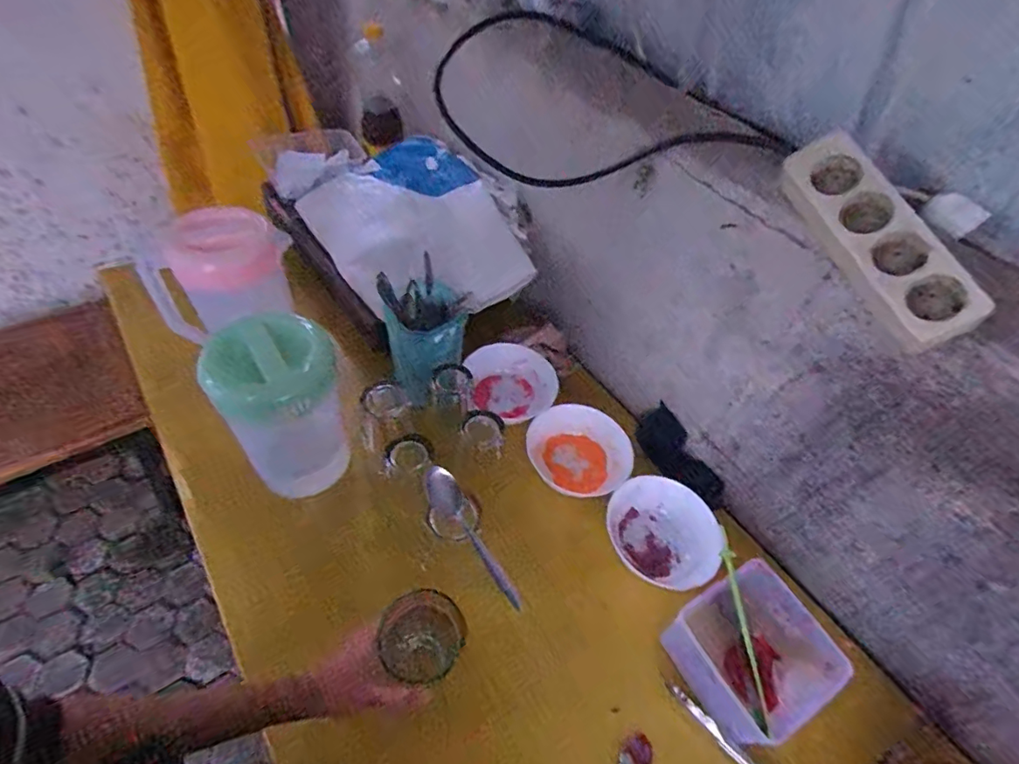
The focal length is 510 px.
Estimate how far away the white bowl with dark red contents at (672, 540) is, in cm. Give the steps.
Edges: (608, 533), (723, 533)
True size ~ 15.0 cm
Size in pixels = 723 - 608 = 115 px
Depth = focal length * true size / size in pixels = 510 * 15.0 / 115 = 66.5 cm
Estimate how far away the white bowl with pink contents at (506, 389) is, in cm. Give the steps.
Edges: (473, 383), (560, 384)
True size ~ 13.2 cm
Size in pixels = sqrt((560 - 473)**2 + (384 - 383)**2) = 87 px
Depth = focal length * true size / size in pixels = 510 * 13.2 / 87 = 77.4 cm
